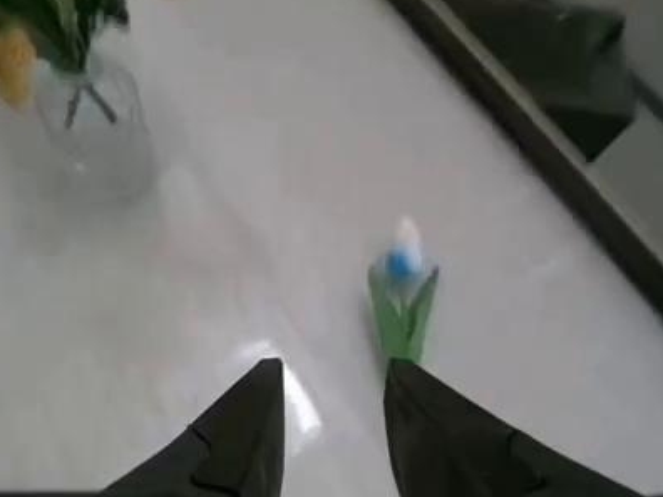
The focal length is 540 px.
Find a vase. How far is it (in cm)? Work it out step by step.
Position in the image: (123, 174)
Edge pixels: (55, 146), (141, 113)
Apparent size = √((141 - 55)² + (146 - 113)²) = 92 px
Physical size ≈ 7.2 cm
Distance from the camera = focal length · physical size / apparent size = 540 · 7.2 / 92 = 42.3 cm
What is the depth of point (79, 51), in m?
0.30
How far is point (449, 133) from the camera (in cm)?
45.8
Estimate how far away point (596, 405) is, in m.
0.36
